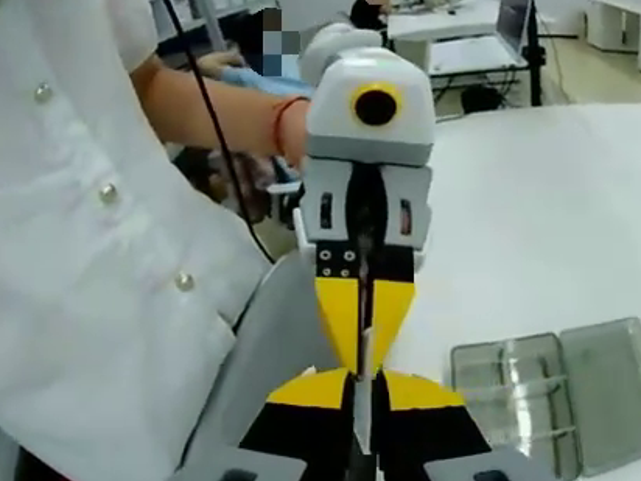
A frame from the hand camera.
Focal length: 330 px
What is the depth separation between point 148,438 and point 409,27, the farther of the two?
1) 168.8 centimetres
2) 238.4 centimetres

1)

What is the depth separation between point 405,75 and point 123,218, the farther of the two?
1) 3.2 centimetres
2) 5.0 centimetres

1)

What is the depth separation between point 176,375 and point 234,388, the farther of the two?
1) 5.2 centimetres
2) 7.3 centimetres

1)

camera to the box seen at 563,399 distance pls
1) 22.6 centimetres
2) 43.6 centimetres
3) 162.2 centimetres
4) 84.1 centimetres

1)

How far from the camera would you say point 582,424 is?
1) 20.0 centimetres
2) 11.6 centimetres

1)

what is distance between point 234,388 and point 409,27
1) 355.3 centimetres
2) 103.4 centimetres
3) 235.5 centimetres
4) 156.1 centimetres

3)

